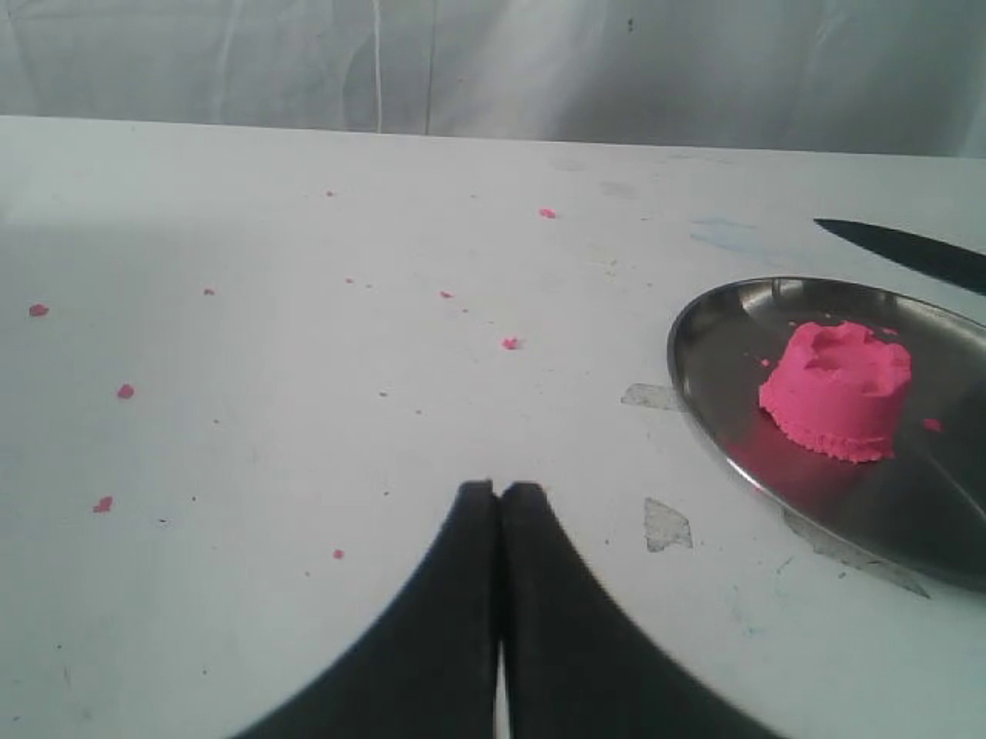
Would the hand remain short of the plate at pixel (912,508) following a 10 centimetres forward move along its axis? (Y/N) Y
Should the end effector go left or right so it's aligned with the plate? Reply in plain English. right
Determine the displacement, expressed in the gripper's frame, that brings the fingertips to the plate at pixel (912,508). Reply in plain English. It's 20.1 centimetres to the right, 13.6 centimetres down and 21.5 centimetres forward.
